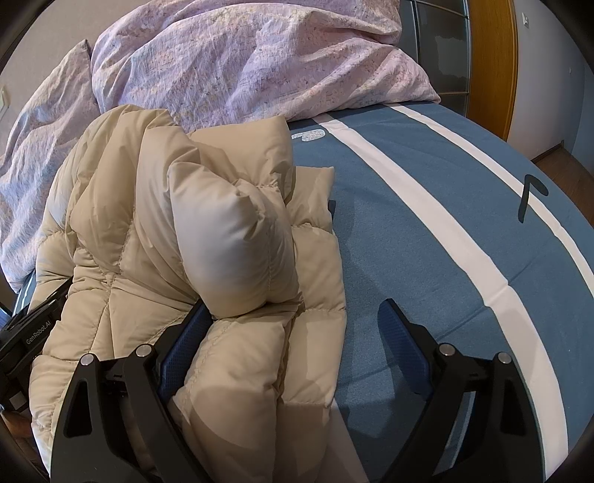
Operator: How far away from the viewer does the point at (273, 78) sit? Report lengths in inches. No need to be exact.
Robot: 10 inches from the camera.
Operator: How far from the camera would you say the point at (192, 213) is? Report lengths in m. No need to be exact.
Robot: The point at (192, 213) sits about 0.07 meters away.
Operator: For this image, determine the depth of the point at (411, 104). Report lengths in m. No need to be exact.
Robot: That's 0.31 meters.
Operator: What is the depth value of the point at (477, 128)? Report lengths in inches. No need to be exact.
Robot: About 9 inches.
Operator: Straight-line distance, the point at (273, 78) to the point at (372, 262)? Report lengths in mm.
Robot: The distance is about 264 millimeters.
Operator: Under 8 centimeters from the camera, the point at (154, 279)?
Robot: nope
